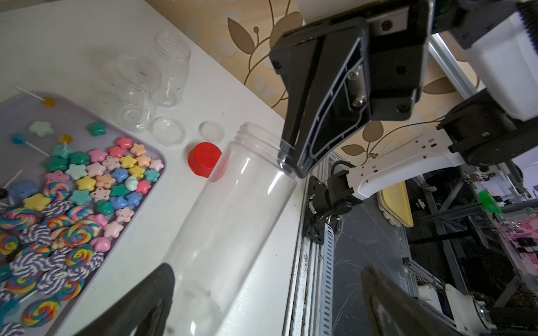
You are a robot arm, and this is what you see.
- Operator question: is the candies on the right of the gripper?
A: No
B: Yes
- A: No
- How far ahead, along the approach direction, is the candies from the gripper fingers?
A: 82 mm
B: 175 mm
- B: 175 mm
